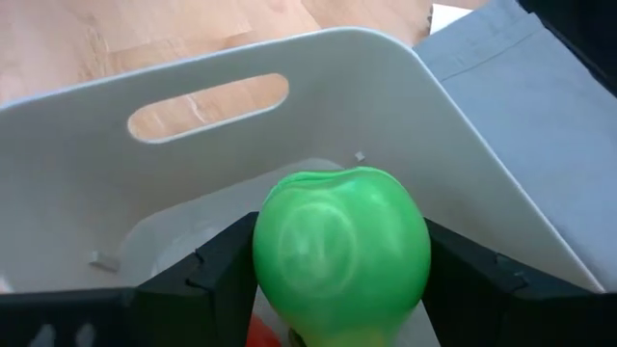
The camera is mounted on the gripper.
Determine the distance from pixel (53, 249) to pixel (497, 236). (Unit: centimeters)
14.4 cm

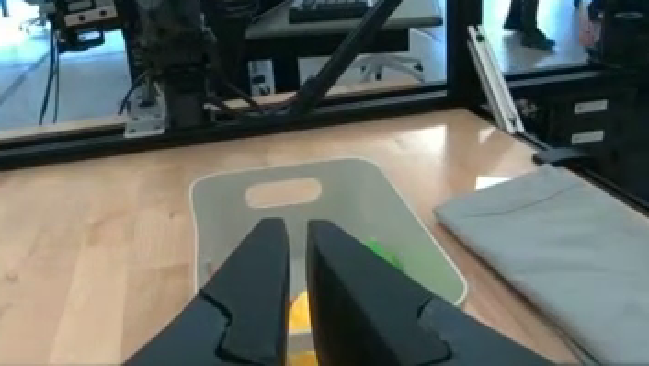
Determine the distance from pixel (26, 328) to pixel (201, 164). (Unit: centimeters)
30.6 cm

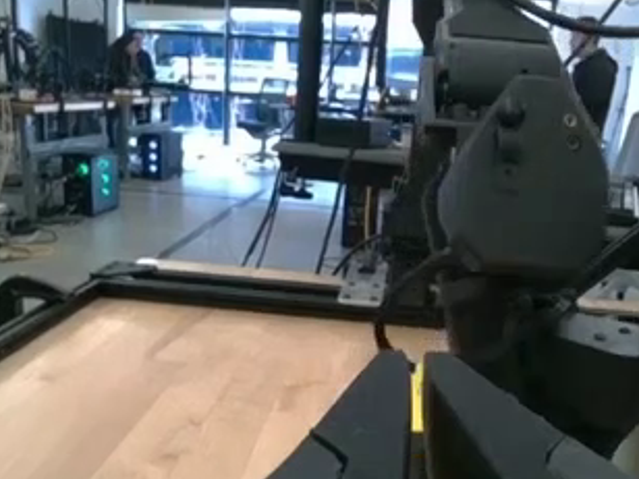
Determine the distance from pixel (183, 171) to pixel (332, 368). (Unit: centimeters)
489.0 cm

